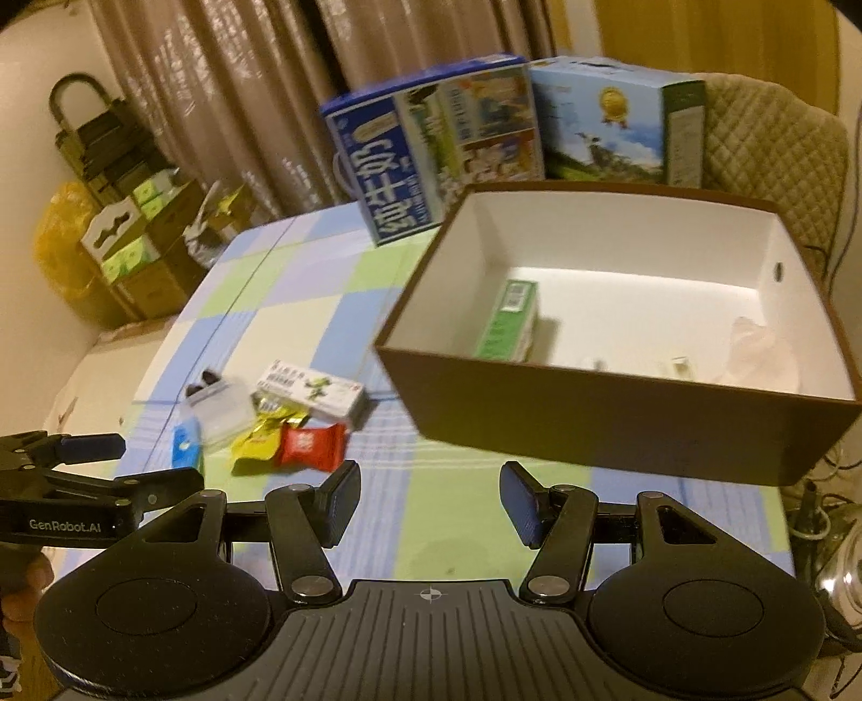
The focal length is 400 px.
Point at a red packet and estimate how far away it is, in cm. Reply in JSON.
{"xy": [318, 448], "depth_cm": 35.8}
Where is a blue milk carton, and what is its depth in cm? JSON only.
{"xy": [417, 137], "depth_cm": 47.2}
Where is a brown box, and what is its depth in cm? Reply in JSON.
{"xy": [645, 276], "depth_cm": 40.7}
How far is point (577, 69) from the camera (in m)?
0.404
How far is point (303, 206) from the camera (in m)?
1.752
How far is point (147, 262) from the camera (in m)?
1.036
